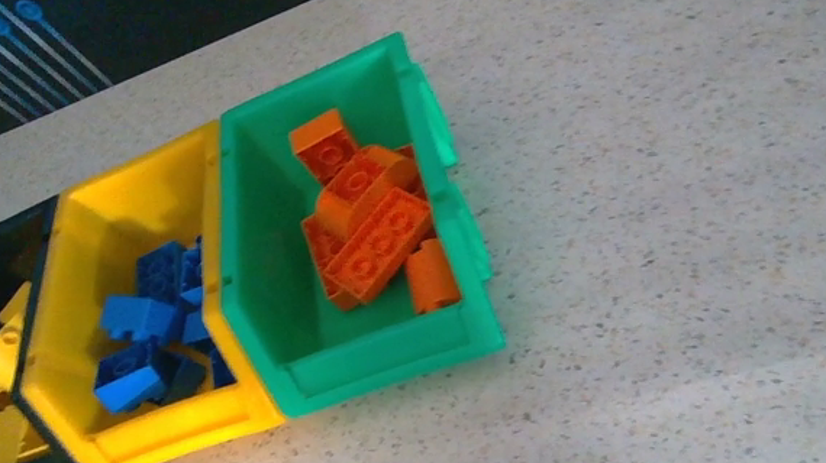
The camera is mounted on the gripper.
To grasp the blue lego seen at (129,317), the gripper must open about 0.025 meters.
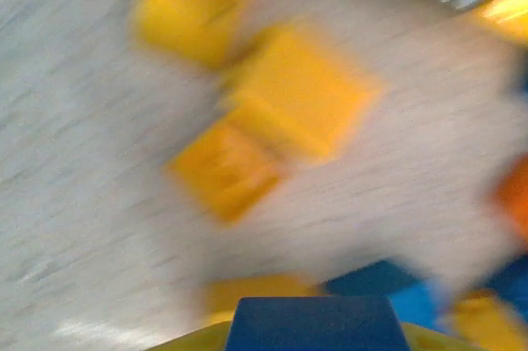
To grasp the yellow lego seen at (228,170), the gripper must open about 0.029 meters.
